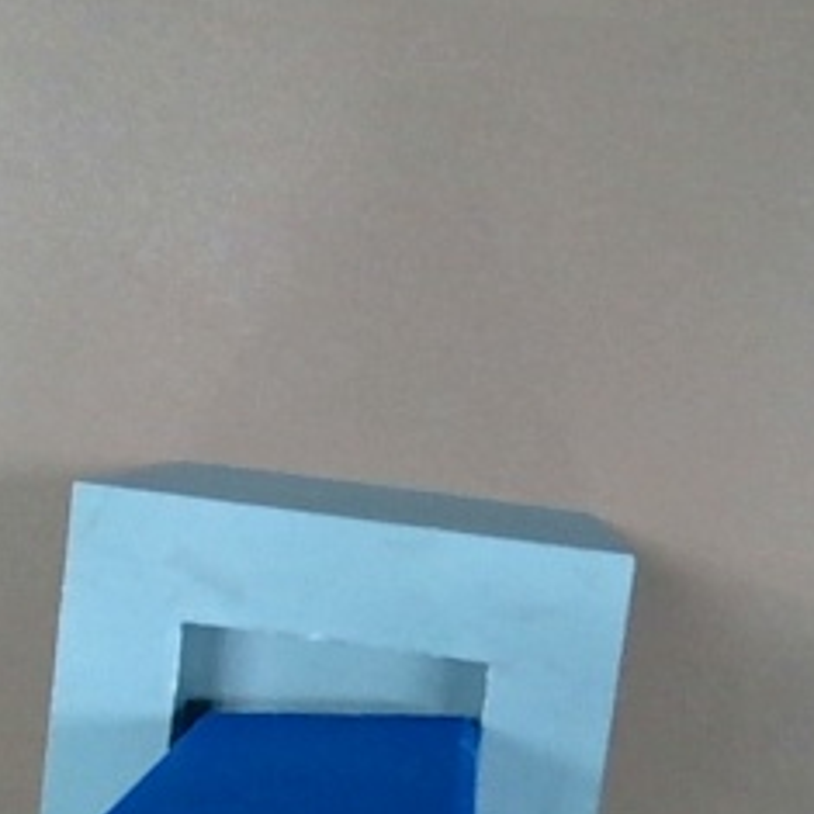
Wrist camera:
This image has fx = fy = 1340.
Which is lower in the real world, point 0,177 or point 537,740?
point 0,177
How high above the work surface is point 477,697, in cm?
7.4
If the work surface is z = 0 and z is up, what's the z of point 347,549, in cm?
8.2
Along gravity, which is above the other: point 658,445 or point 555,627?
point 555,627
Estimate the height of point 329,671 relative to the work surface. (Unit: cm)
7.5
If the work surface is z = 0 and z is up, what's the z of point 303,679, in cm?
7.5
